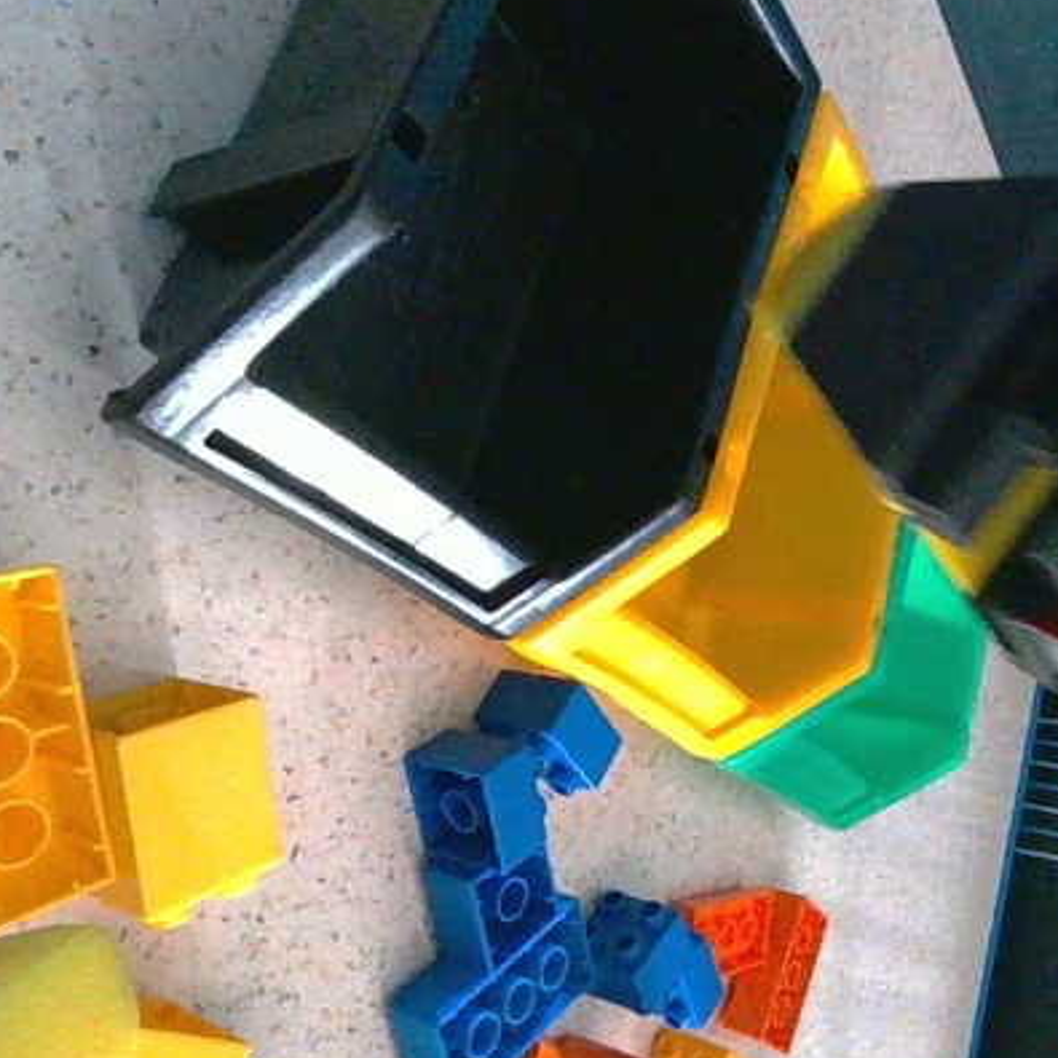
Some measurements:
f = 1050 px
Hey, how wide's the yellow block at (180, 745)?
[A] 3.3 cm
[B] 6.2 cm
A
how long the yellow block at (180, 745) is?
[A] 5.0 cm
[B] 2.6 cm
A
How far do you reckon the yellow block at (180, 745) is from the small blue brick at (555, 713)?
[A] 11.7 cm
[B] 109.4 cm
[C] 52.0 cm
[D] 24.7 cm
A
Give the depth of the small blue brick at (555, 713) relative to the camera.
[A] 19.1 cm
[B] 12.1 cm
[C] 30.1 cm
C
